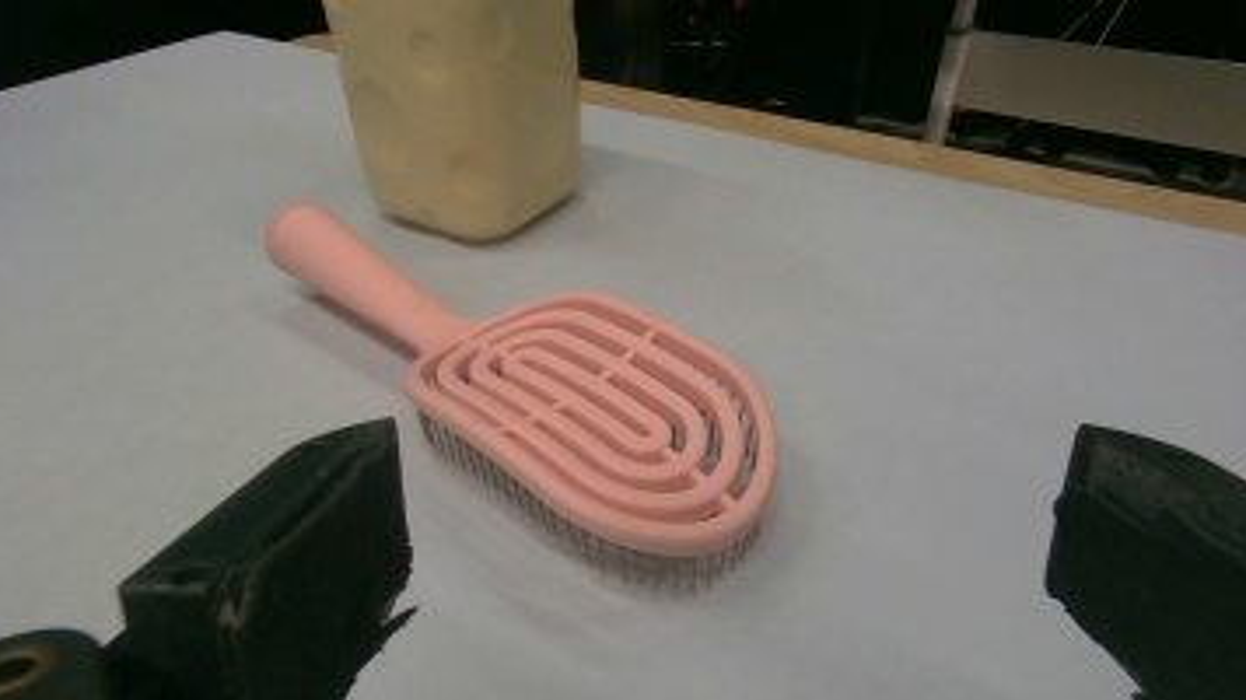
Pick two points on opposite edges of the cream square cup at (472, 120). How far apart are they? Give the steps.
Real span ≈ 9.9 cm
Edge pixels: (351, 120), (579, 120)
Span in the image = 579 - 351 = 228 px
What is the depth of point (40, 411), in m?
0.26
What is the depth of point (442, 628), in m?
0.20
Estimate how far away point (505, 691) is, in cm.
18.2
